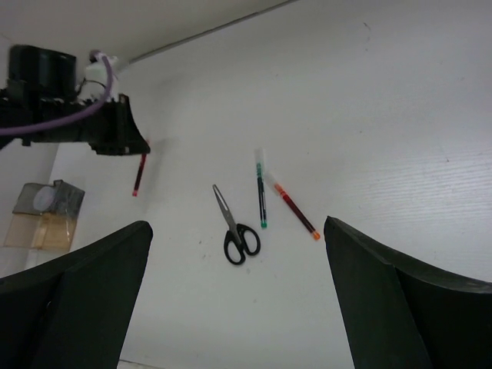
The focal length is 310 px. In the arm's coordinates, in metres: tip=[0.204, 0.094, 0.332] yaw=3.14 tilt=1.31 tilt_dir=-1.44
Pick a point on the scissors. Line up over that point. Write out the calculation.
Scissors: at (234, 236)
Where the gripper would land: (349, 281)
Offset right in the image ~ -0.172 m
Offset up in the image ~ 0.081 m
Image right, in the arm's axes = (cos(yaw), sin(yaw)) = (cos(3.14), sin(3.14)) = (-1.000, 0.002)
Image up, in the arm's axes = (-sin(yaw), cos(yaw)) = (-0.002, -1.000)
Move = offset right * image right + offset up * image up = -0.172 * (-1.000, 0.002) + 0.081 * (-0.002, -1.000) = (0.172, -0.081) m
Target = tip + move = (0.204, 0.094) + (0.172, -0.081) = (0.376, 0.013) m
Distance to move = sqrt(0.172**2 + (-0.081)**2) = 0.190 m
Lined up already (within 0.02 m)? 0.190 >= 0.02, so no
